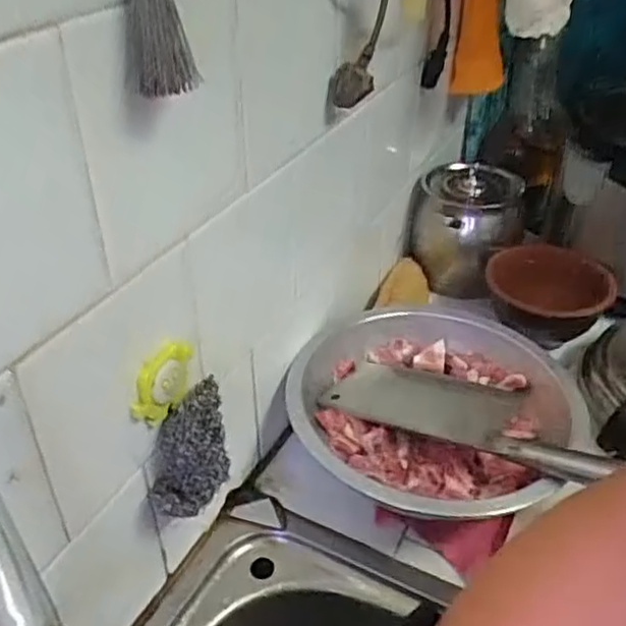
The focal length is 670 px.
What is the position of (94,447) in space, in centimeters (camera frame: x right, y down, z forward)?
(-15.1, 9.3, 46.2)

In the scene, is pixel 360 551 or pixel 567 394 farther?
pixel 567 394

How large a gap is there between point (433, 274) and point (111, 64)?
26.52 inches

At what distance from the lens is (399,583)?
0.585 metres

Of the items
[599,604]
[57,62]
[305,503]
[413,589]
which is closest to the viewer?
[599,604]

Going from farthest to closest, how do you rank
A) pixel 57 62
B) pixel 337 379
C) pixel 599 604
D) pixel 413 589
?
pixel 337 379, pixel 413 589, pixel 57 62, pixel 599 604

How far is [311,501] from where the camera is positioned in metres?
0.649

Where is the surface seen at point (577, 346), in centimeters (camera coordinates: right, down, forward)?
(32.6, 4.1, 83.5)

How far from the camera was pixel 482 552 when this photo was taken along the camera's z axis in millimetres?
602

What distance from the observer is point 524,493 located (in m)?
0.556

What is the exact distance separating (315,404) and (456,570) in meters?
0.211

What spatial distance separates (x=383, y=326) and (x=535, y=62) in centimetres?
57.8

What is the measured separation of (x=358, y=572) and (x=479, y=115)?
0.844 metres

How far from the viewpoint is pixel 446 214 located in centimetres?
88.3

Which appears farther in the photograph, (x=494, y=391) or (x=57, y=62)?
(x=494, y=391)

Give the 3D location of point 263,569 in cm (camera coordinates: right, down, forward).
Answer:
(-4.5, 23.0, 60.5)

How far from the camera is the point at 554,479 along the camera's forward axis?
56.7 centimetres

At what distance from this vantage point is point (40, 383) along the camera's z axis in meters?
0.415

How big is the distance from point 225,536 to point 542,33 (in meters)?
0.799

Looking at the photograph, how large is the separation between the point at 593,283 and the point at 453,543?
0.476 m

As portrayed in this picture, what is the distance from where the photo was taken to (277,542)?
620 millimetres

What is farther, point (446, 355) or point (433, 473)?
point (446, 355)

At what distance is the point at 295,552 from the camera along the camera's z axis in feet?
2.010
